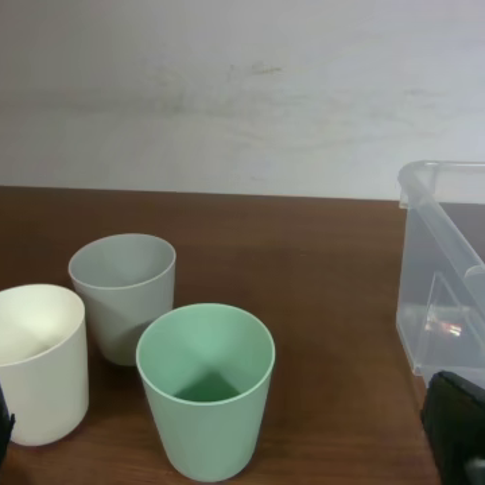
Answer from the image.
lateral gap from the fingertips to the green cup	Left by 0.3 inches.
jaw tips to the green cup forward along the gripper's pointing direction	6.1 inches.
